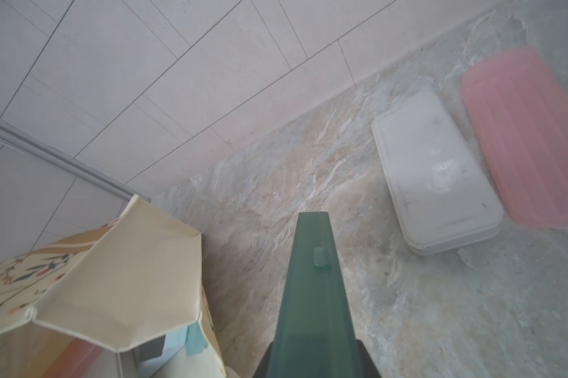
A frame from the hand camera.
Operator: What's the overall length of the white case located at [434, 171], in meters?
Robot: Probably 0.198 m.
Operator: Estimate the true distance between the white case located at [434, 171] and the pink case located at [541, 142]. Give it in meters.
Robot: That's roughly 0.105 m.
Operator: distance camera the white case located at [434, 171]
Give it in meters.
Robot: Maybe 0.262 m.
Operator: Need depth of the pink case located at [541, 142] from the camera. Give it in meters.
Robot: The depth is 0.240 m.
